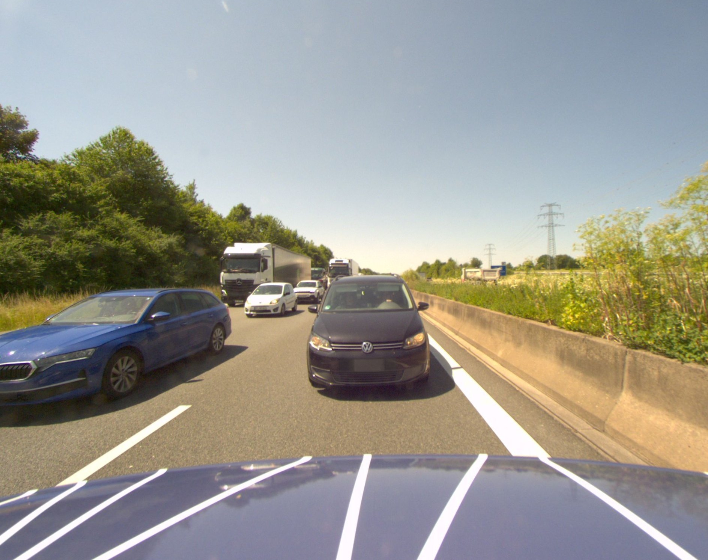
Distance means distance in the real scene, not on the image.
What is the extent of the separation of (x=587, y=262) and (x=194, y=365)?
7076 mm

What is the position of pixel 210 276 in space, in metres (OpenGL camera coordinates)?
(-13.96, 0.37, -34.10)

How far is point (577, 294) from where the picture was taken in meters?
5.40

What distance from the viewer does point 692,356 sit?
266 centimetres

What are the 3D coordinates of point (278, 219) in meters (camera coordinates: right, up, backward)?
(-16.51, 13.34, -76.44)

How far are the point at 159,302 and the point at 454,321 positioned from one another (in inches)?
302

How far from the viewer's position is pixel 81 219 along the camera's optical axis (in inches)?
891

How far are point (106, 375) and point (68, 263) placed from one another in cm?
1956

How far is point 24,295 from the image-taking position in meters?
17.3

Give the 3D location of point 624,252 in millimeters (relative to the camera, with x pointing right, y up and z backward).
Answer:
(2901, 294, -3530)

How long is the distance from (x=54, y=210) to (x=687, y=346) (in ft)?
98.7

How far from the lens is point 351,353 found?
4209 millimetres

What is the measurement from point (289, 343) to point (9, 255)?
16972 mm

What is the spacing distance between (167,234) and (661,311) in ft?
107

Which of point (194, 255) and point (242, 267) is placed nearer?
point (242, 267)

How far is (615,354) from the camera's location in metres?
3.34

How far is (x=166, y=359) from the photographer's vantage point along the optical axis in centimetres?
567

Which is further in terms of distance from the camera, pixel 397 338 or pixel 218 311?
pixel 218 311

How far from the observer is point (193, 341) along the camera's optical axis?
6.54 meters

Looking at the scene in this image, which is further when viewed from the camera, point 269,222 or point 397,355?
point 269,222

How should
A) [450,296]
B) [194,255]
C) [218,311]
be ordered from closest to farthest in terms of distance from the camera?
[218,311] < [450,296] < [194,255]

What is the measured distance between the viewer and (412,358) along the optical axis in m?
4.54

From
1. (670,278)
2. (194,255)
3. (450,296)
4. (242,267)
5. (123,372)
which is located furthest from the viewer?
(194,255)
